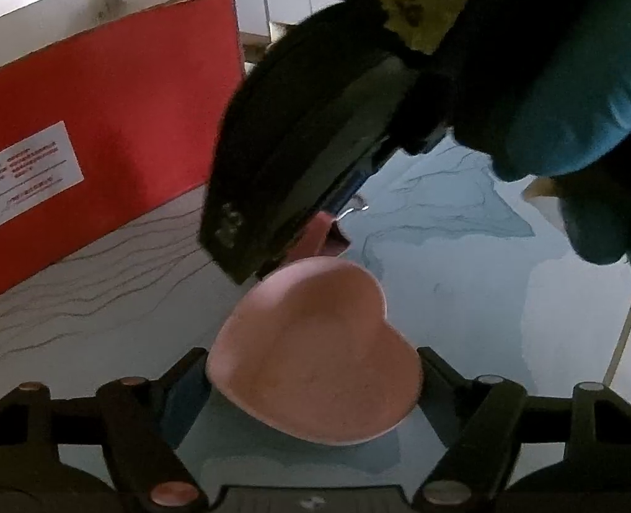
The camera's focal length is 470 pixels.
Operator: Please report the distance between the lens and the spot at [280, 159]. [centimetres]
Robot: It's 7.7cm away.
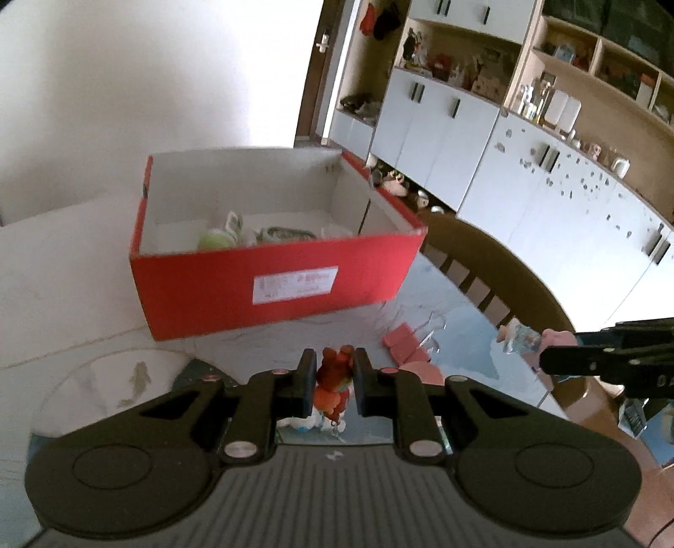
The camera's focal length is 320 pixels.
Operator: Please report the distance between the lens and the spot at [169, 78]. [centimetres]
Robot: It's 75.9cm away.
